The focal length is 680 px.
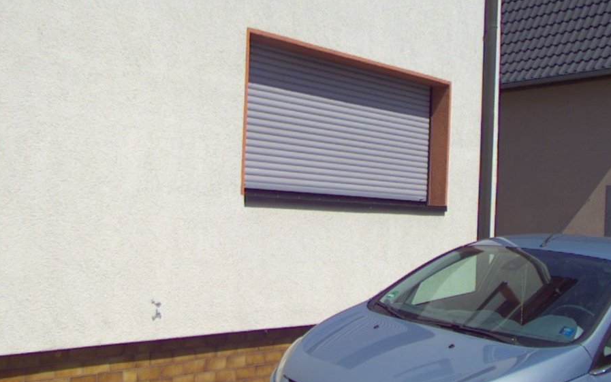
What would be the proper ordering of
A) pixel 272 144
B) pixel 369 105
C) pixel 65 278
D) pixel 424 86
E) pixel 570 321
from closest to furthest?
pixel 65 278
pixel 570 321
pixel 272 144
pixel 369 105
pixel 424 86

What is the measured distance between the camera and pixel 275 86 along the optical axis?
18.8 feet

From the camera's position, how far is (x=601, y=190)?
39.4ft

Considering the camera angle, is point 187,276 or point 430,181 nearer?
point 187,276

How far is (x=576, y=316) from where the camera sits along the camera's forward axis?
4.78 metres

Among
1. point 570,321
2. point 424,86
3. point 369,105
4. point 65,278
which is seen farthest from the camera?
point 424,86

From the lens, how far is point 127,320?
449cm

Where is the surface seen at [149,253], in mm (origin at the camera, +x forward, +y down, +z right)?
(4633, 420, -1102)

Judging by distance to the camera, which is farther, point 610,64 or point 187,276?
point 610,64

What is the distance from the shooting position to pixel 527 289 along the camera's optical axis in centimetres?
522

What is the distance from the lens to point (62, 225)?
4170 millimetres

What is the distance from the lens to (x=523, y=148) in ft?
42.6

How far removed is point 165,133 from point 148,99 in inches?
10.1

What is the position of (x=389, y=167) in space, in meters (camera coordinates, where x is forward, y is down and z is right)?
(6.71, -0.21, 0.79)

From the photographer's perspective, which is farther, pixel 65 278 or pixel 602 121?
pixel 602 121

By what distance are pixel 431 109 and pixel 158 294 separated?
3744mm

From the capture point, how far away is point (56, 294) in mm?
4147

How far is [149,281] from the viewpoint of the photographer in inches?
182

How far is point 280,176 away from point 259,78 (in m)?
0.80

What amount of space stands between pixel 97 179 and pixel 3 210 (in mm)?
658

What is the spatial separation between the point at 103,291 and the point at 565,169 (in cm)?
1077

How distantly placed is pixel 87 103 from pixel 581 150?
32.9 feet

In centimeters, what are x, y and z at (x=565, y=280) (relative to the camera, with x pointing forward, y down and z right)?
(496, 62, 182)
